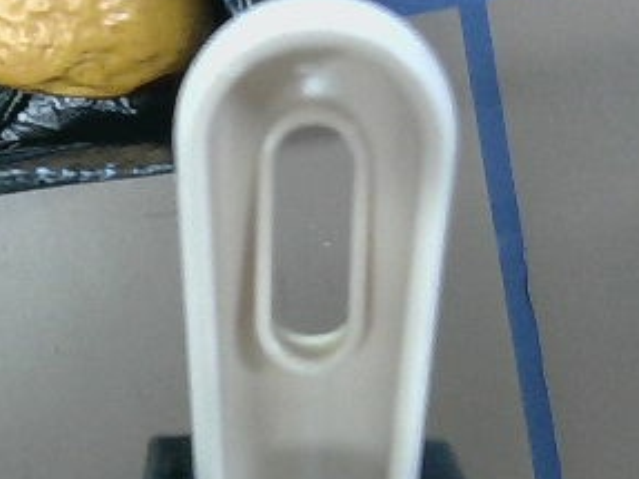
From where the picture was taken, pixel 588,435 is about 379 mm away.
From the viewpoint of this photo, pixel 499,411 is 380 mm away.
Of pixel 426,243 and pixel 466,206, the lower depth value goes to pixel 426,243.
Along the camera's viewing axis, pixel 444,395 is 381 mm out.
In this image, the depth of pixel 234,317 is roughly 137 mm.
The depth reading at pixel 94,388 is 372 mm.
